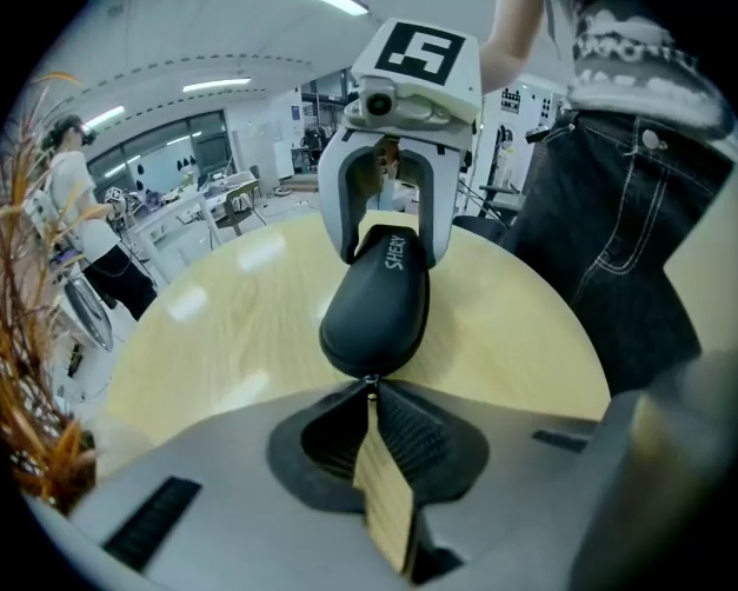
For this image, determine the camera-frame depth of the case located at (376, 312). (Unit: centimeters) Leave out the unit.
9.3
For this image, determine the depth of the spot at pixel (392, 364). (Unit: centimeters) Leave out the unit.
9.4
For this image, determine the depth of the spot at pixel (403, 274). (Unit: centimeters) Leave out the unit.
11.3
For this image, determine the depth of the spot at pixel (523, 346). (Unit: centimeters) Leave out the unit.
13.5
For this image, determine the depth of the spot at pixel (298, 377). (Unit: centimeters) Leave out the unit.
12.2
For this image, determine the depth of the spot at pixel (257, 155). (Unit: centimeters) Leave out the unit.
322.6
